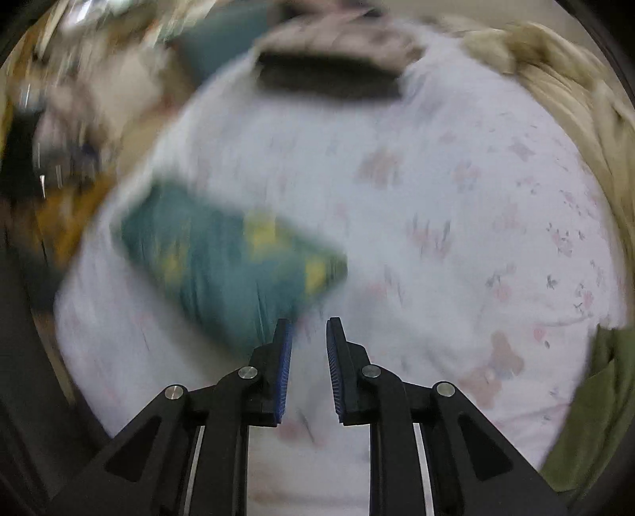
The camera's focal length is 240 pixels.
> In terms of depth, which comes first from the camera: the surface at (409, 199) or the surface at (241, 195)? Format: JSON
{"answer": "surface at (409, 199)"}
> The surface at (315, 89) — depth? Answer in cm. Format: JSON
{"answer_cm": 32.8}
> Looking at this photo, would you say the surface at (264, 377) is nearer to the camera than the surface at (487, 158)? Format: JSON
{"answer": true}
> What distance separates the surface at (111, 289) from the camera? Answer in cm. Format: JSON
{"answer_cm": 24.6}
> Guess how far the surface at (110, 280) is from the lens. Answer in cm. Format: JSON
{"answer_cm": 25.2}
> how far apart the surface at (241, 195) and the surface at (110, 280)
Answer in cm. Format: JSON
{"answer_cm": 21.7}
